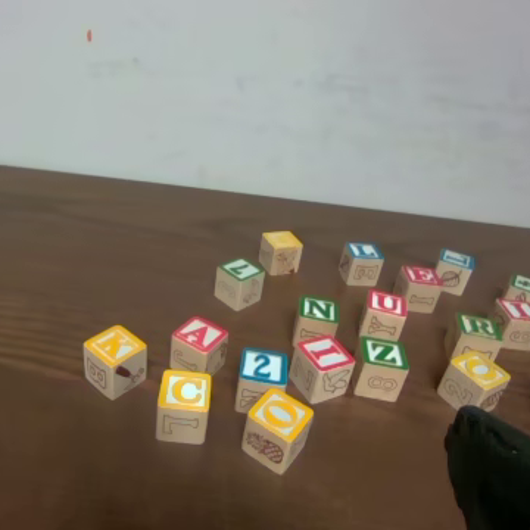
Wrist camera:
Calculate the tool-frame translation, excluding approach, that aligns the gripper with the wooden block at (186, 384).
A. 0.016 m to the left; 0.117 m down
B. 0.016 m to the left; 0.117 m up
A. 0.016 m to the left; 0.117 m down
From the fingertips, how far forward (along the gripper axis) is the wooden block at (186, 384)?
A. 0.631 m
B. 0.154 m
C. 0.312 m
B. 0.154 m
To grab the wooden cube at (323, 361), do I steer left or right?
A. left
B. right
B. right
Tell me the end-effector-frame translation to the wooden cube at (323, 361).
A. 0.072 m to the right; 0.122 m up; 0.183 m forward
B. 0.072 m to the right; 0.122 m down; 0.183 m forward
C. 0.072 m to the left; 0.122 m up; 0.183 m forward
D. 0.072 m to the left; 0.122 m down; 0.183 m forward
B. 0.072 m to the right; 0.122 m down; 0.183 m forward
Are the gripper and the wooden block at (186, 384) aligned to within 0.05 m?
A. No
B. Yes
A. No
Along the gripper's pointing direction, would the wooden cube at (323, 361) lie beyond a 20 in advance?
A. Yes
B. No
B. No
